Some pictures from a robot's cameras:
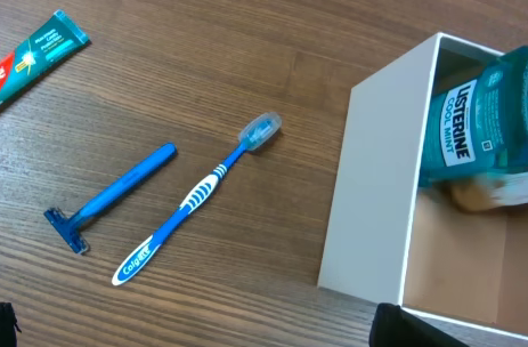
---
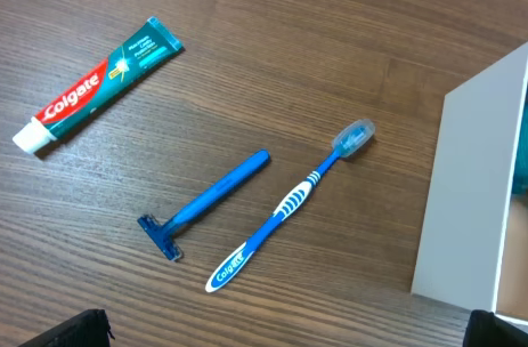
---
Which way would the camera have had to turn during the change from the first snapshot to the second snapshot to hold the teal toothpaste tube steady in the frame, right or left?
right
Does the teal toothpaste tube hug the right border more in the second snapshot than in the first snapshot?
yes
